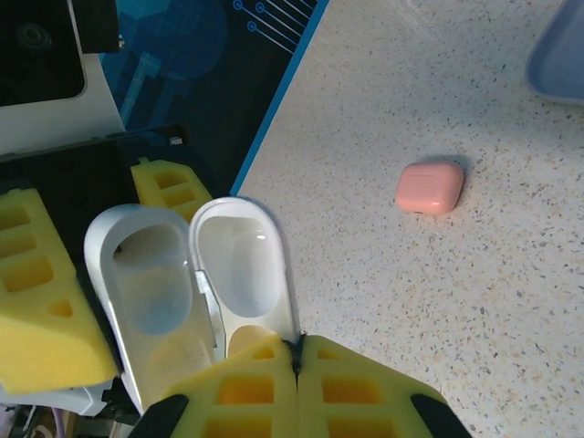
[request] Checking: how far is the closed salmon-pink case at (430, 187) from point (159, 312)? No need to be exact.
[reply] 25 cm
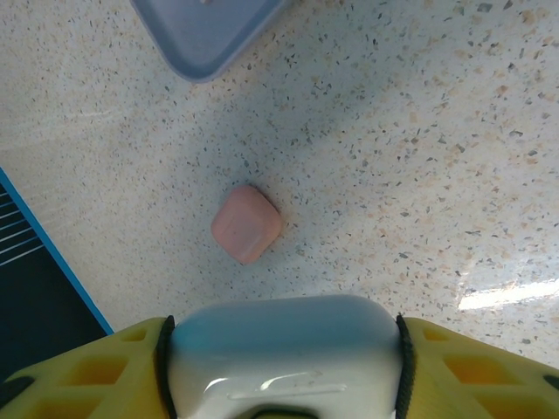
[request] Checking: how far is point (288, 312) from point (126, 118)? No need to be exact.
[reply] 28 cm
